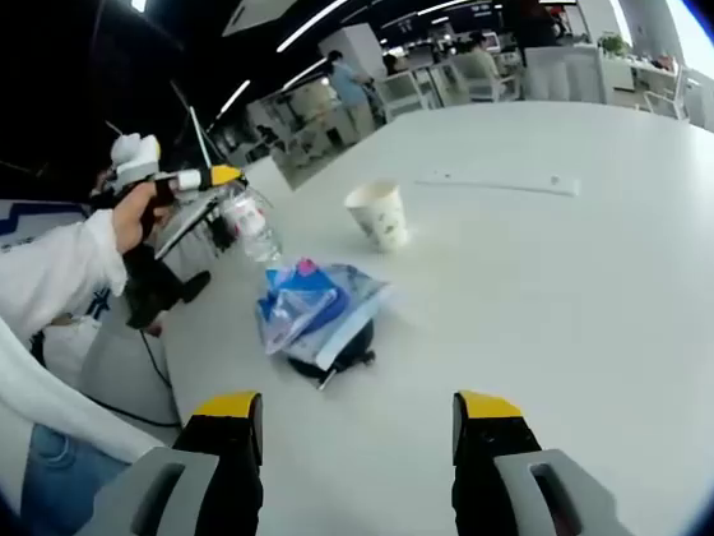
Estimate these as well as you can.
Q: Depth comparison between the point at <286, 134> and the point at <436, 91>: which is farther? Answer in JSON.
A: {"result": "point at <286, 134>"}
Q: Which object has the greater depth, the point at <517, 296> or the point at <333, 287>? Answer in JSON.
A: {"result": "point at <333, 287>"}
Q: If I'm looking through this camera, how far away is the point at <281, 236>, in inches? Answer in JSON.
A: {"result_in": 23.1}
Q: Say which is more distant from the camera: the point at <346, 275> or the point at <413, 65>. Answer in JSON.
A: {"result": "point at <413, 65>"}
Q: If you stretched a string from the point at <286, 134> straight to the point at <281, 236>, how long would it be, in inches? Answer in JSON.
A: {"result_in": 192.8}
